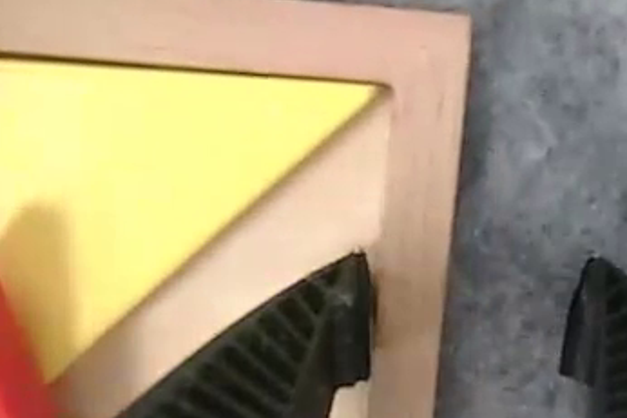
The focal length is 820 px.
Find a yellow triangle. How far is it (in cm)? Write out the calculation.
Pixel: (93, 174)
Edges: (85, 347), (104, 67)
Size in pixels = √((104 − 85)² + (347 − 67)²) = 281 px
Physical size ≈ 4.0 cm
Depth = focal length × physical size ÷ size in pixels = 820 × 4.0 ÷ 281 = 11.7 cm
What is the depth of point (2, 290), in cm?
10.9
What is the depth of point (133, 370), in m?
0.12
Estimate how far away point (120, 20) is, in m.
0.11
